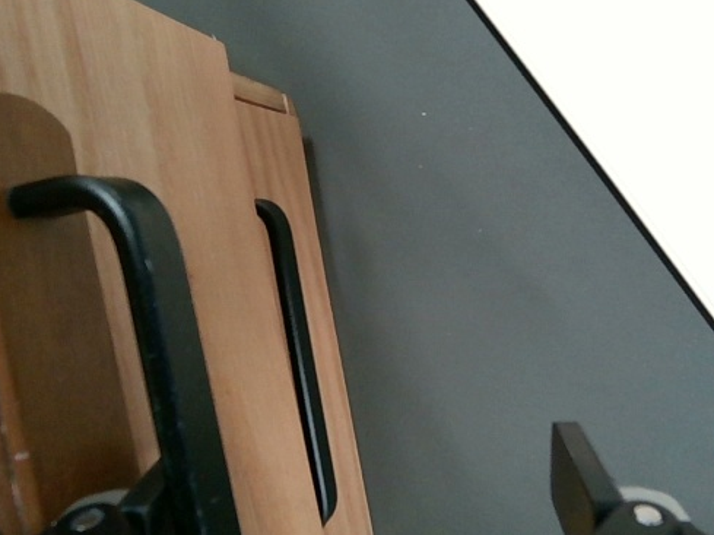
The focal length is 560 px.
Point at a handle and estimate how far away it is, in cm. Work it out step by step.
Position in the image: (270, 214)
Opposite edges: (270, 201), (334, 510)
Span in pixels = √((334 − 270)² + (510 − 201)²) = 316 px
Physical span ≈ 15.6 cm
Distance from the camera = focal length × physical span ÷ span in pixels = 560 × 15.6 ÷ 316 = 27.6 cm
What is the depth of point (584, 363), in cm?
36.6
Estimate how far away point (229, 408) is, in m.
0.202
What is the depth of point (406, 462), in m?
0.404
